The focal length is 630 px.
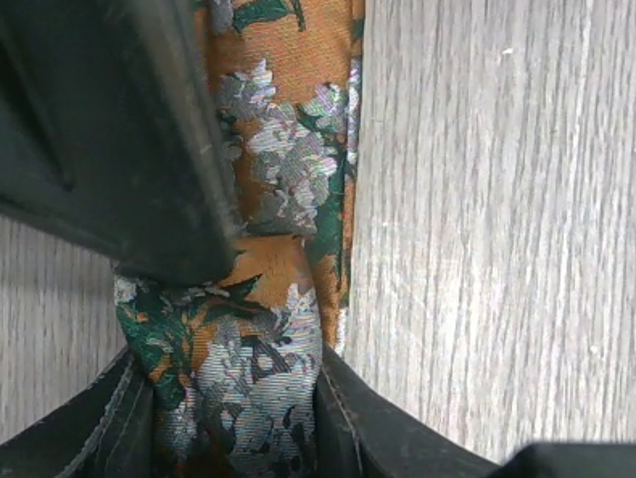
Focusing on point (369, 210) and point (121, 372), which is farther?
point (369, 210)

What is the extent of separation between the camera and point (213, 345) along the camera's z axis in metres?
0.110

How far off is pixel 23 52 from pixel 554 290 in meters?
0.131

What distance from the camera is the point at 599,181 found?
16.2cm

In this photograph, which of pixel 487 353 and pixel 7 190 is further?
pixel 487 353

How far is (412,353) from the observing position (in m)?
0.158

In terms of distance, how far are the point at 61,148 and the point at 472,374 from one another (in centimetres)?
11.1

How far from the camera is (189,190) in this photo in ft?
0.335

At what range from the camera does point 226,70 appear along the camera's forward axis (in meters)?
0.131

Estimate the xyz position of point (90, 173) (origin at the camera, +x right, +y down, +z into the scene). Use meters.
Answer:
(-0.036, -0.010, 0.097)

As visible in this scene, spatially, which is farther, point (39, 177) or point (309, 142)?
point (309, 142)

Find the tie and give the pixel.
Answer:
(287,131)

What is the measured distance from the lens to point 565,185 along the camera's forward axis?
16.2 cm

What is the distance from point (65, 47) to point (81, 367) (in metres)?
0.093

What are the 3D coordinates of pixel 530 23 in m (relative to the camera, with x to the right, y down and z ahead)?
(0.051, -0.052, 0.162)

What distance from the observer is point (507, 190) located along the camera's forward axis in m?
0.160

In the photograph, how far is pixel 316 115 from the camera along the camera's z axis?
0.136m
